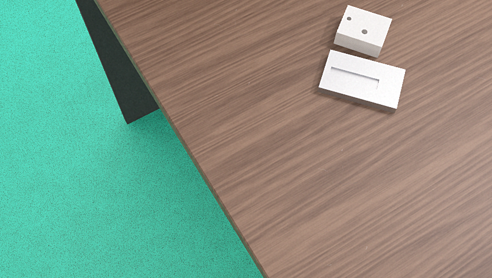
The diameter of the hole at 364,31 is 9 millimetres.
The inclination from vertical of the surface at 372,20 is 90°.
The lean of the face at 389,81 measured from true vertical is 90°.
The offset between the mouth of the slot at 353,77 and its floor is 4 millimetres.
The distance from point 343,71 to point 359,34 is 61 millimetres.
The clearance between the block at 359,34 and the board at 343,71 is 17 millimetres.
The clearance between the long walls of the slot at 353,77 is 18 millimetres.
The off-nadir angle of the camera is 26°.
